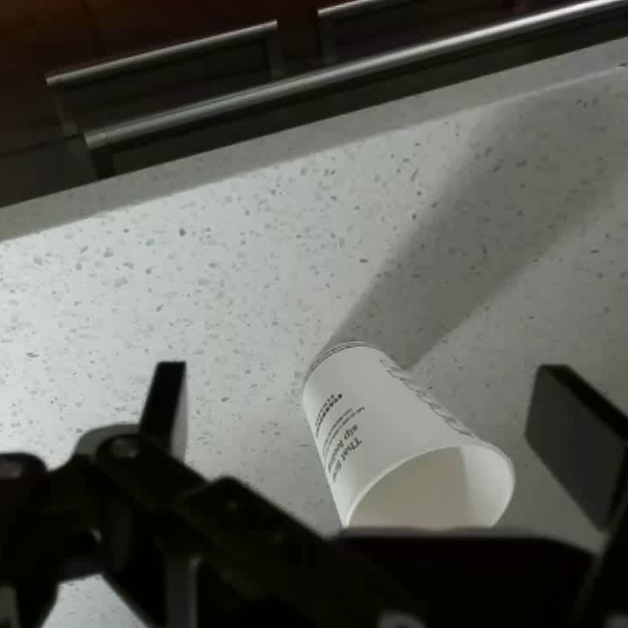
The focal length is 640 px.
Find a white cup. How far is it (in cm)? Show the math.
Position in the image: (400, 487)
Endpoints: (341, 518), (437, 404)
Size in the image = √((437 − 341)² + (518 − 404)²) = 149 px
Actual size ≈ 6.6 cm
Distance from the camera = focal length × actual size ÷ size in the image = 640 × 6.6 ÷ 149 = 28.3 cm
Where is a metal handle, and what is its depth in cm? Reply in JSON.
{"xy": [125, 132], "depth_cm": 32.9}
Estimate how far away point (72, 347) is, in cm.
29.6
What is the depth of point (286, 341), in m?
0.327
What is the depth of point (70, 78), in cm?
45.6
